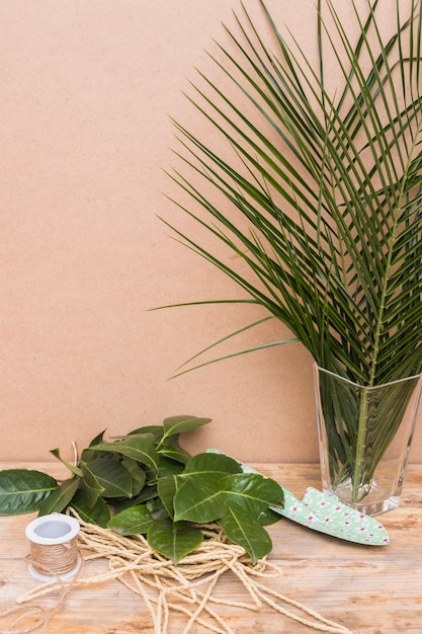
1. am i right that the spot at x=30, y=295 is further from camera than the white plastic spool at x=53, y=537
yes
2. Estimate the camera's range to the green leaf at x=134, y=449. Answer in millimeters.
1168 millimeters
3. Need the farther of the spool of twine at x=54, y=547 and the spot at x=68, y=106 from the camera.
the spot at x=68, y=106
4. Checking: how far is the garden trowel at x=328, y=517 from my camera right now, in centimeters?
113.6 centimeters
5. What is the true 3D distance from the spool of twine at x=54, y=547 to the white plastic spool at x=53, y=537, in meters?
0.043 meters
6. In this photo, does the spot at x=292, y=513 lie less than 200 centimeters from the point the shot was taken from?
yes
